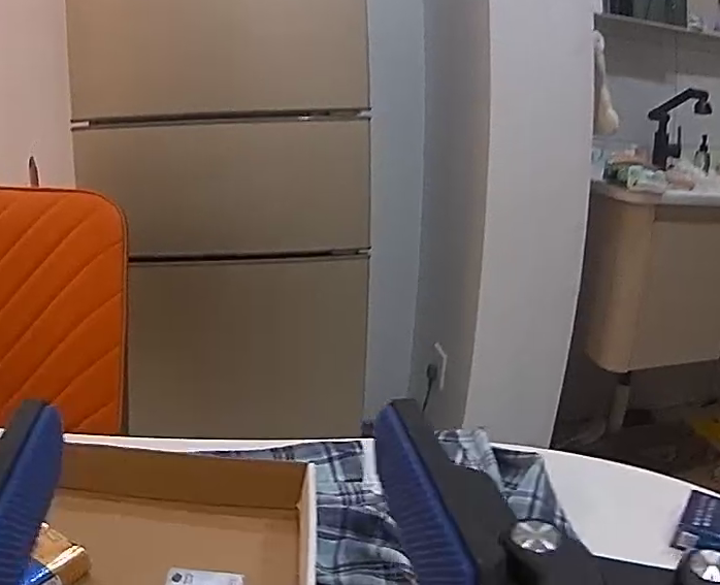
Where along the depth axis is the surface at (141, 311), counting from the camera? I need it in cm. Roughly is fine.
about 111 cm
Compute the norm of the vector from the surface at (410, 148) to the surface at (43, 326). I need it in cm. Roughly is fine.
about 119 cm
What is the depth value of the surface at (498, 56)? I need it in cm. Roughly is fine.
about 116 cm
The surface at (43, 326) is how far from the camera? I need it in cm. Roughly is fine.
about 64 cm
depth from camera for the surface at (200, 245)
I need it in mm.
about 1095 mm
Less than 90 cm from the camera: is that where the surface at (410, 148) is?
no
